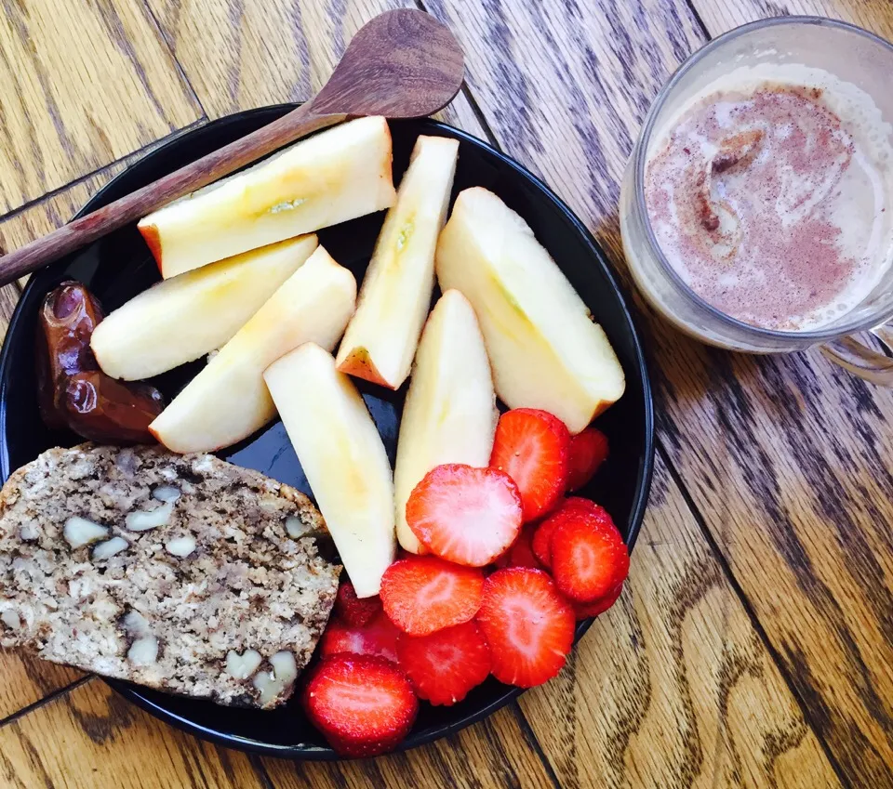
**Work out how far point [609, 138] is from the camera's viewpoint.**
~367 mm

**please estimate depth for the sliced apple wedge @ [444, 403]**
~337 mm

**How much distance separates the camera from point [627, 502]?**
~343 mm

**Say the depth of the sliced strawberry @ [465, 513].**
~326 mm

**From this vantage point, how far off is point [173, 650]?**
~339 mm

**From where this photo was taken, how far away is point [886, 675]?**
~366 mm

